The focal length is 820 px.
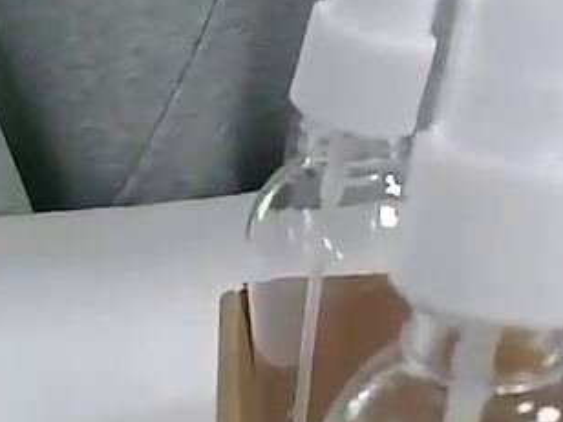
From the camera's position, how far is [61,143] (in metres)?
0.39

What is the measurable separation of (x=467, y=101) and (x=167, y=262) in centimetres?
26.1

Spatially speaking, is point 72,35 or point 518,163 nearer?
point 518,163

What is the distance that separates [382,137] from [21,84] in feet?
0.91

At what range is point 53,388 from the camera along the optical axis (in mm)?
266

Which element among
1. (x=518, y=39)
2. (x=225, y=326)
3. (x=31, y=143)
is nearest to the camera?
(x=518, y=39)

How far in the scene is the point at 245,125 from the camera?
395mm

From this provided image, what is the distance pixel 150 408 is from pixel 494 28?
7.87 inches

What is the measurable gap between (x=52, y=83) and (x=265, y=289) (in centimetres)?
24.9

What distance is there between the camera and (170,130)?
15.45 inches

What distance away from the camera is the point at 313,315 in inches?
6.28

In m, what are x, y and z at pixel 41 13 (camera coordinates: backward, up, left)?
(-0.372, 0.082, 0.099)

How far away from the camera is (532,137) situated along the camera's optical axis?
0.259 feet

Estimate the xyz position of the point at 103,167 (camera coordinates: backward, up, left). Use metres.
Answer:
(-0.397, 0.019, 0.081)

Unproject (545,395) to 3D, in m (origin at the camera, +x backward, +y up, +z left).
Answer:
(-0.095, -0.022, -0.032)

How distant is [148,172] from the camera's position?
1.304 feet

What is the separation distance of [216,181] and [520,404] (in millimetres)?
316

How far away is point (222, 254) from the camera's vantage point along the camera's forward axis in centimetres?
33.7

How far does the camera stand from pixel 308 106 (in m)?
0.14

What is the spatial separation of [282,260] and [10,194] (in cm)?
26.3

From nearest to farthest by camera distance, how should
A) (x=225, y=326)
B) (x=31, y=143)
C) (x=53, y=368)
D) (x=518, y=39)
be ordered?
(x=518, y=39), (x=225, y=326), (x=53, y=368), (x=31, y=143)

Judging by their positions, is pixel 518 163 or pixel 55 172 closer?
pixel 518 163

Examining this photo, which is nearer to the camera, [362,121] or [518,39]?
[518,39]
